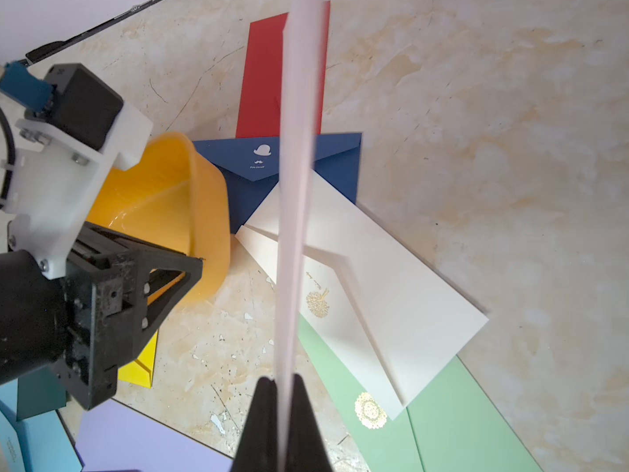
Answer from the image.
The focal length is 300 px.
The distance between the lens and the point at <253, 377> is 30.6 cm.
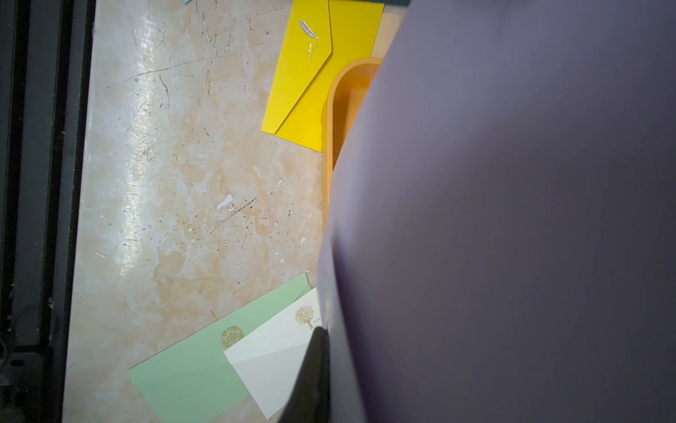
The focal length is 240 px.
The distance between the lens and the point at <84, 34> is 22.4 cm.
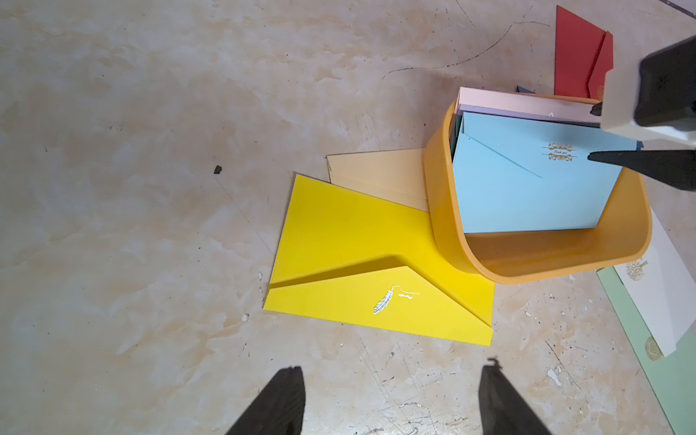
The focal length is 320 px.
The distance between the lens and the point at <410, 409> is 29.0 cm.
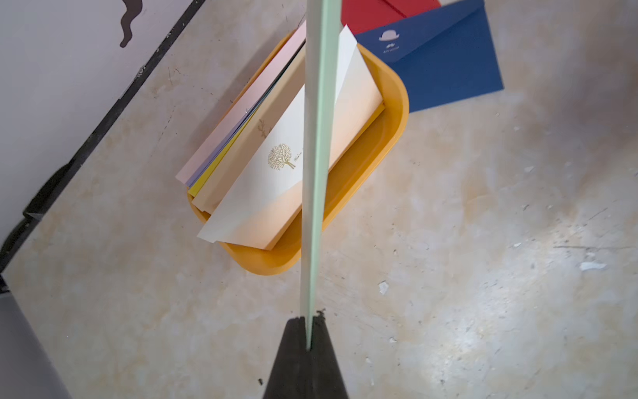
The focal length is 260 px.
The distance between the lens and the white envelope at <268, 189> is 26.6 cm.
